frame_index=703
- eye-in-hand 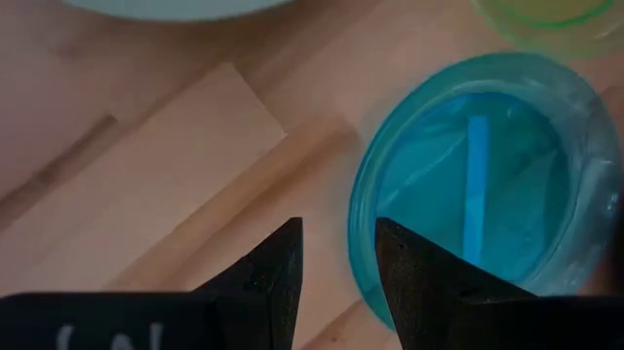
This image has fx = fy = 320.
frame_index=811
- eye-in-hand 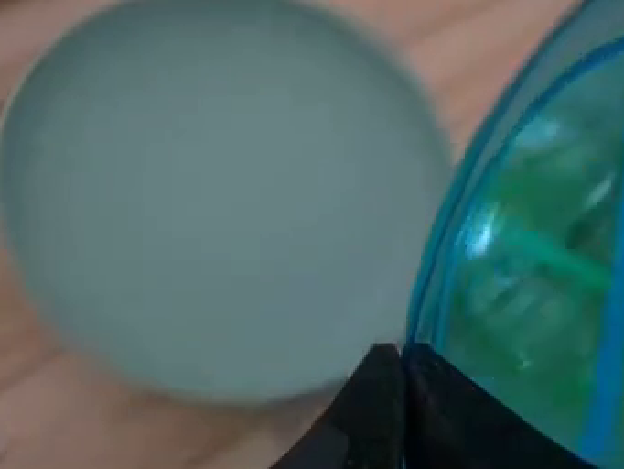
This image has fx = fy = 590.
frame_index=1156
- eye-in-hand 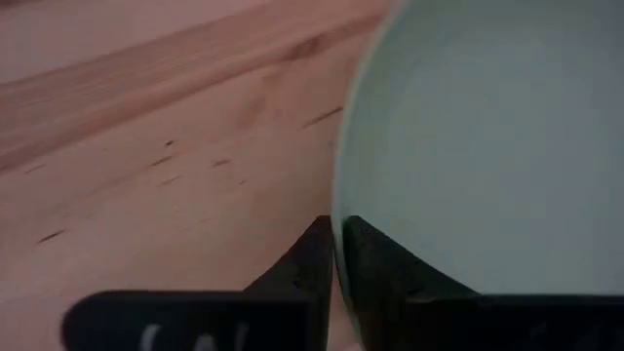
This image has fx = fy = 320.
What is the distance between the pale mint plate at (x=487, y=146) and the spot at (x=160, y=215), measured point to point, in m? Somewhere around 0.130 meters.
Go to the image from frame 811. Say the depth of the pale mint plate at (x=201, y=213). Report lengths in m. The depth is 0.287 meters.
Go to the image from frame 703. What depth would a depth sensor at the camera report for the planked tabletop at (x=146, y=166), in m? 0.136 meters or so.
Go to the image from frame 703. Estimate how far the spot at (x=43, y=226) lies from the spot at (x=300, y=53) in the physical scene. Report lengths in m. Somewhere around 0.132 meters.
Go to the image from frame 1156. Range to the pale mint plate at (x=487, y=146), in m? The pale mint plate at (x=487, y=146) sits about 0.128 meters away.
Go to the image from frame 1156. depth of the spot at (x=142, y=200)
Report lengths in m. I'd estimate 0.113 meters.
